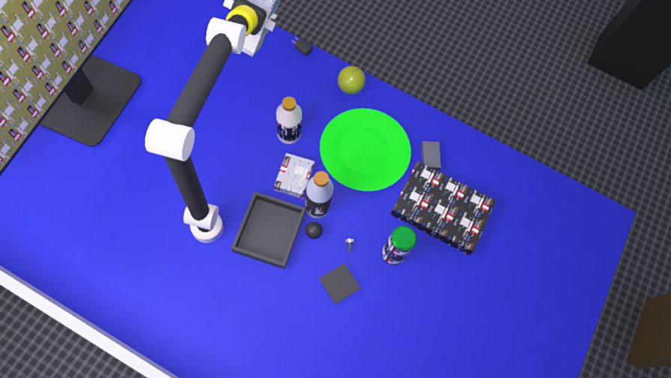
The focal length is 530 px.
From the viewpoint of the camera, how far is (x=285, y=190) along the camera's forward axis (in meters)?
1.228

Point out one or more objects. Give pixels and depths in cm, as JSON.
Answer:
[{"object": "bottle", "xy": [289, 121], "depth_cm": 120.1}, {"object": "plug", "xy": [303, 46], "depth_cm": 138.0}, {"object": "block", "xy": [430, 154], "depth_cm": 129.1}, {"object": "tile", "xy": [339, 283], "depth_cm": 117.3}]

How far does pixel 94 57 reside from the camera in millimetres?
1336

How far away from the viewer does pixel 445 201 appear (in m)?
1.235

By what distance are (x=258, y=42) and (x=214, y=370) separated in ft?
2.264

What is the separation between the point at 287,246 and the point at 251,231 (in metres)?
0.089

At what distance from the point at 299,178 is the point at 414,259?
322 millimetres

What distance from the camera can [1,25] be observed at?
0.946m

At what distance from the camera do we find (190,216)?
1090mm

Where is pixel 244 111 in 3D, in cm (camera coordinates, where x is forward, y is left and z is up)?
(132.3, 22.6, 19.2)

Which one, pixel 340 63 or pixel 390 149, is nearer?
pixel 390 149

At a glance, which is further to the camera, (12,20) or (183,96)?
(12,20)

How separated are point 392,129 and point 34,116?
2.628ft

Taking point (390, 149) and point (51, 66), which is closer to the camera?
point (51, 66)

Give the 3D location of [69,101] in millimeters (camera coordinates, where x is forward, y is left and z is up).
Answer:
(1284, 641, 210)

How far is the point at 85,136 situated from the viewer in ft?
4.115

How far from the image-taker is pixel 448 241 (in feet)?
3.995

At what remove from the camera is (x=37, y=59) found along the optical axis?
1066 millimetres
